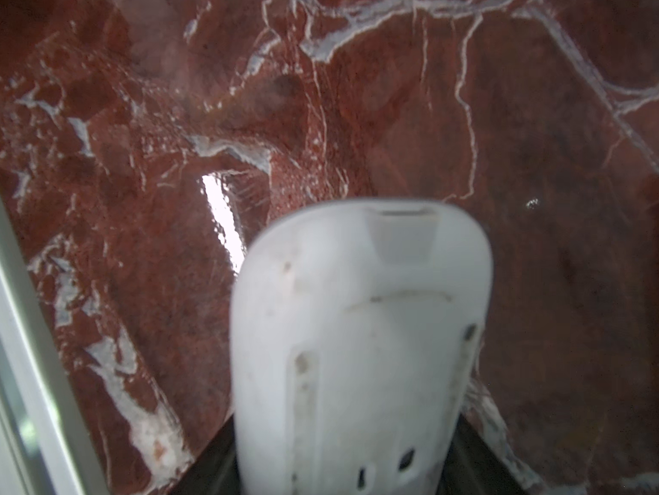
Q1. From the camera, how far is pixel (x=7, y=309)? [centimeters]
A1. 10.9 cm or so.

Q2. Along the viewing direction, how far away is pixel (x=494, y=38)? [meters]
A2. 0.096 m from the camera.

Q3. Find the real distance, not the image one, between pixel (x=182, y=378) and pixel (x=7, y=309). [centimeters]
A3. Close to 6.8 cm.

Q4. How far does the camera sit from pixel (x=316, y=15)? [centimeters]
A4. The camera is 10.2 cm from pixel (x=316, y=15).

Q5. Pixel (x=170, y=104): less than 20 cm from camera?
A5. yep

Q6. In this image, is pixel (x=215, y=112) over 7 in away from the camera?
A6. nope

